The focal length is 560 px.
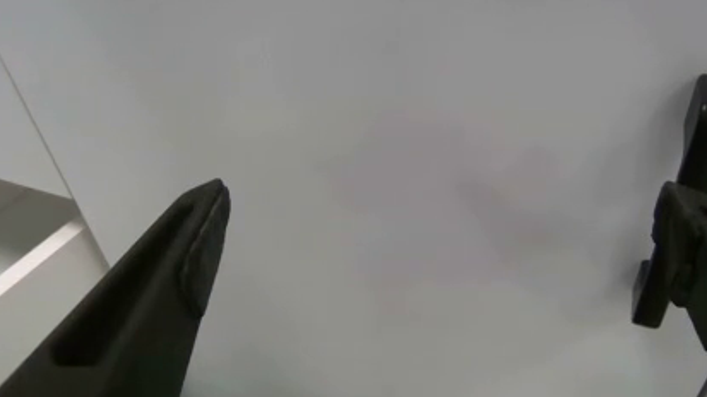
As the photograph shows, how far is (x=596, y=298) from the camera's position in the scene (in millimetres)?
248

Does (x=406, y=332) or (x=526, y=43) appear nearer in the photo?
(x=526, y=43)

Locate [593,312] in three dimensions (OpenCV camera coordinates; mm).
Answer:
(113, 54, 253)

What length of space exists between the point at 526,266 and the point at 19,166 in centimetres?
34.9

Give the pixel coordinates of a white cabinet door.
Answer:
(427,108)

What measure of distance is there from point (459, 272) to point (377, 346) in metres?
0.097

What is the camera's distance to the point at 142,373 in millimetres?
85

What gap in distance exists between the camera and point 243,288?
0.376 metres

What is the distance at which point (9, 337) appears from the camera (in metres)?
0.417

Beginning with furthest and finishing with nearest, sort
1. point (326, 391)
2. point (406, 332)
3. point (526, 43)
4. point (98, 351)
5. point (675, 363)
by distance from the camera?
point (326, 391)
point (406, 332)
point (675, 363)
point (526, 43)
point (98, 351)

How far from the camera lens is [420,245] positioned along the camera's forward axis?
0.279 meters

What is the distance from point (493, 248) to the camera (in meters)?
0.259

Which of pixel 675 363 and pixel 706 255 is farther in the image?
pixel 675 363

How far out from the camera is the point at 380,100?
0.239 m

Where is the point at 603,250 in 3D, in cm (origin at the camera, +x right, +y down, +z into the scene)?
(10.7, 2.2, 23.1)

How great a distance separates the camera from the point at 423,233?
0.895ft

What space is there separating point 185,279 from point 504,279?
19.7 centimetres

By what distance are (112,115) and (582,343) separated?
280 mm
